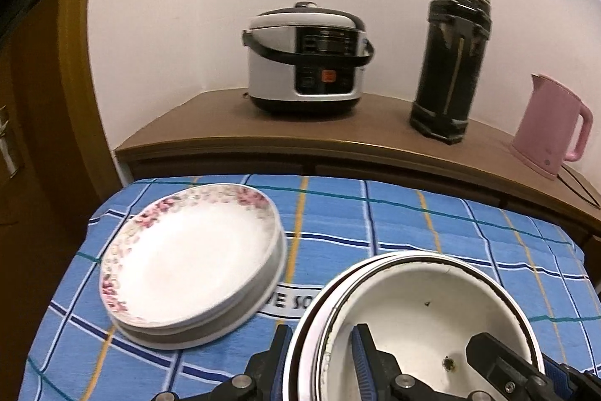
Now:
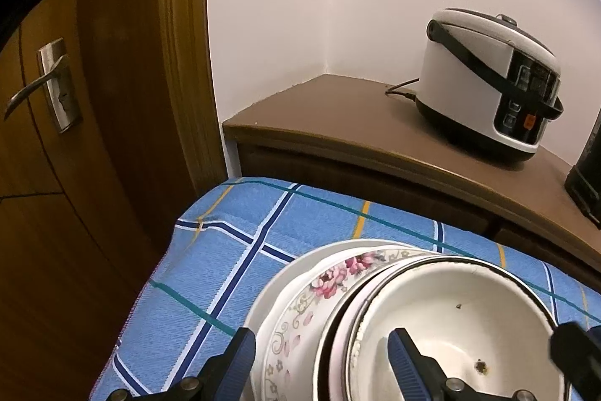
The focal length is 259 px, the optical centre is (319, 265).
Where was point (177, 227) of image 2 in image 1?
[89, 225]
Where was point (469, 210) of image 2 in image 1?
[284, 160]
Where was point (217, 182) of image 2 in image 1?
[115, 191]
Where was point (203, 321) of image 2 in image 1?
[95, 262]
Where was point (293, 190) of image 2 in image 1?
[154, 181]
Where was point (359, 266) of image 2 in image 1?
[166, 204]
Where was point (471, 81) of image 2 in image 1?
[270, 66]
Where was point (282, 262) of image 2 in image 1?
hidden
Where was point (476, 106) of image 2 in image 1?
[279, 82]
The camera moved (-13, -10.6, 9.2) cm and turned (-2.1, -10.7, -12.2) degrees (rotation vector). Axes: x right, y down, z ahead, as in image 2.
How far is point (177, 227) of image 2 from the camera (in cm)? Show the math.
Match in image 1: (89, 225)
Lens distortion: too large to triangulate
Depth ~ 25.8 cm
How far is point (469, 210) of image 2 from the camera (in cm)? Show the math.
Match in image 1: (284, 160)
Lens distortion: too large to triangulate
Depth ~ 26.8 cm
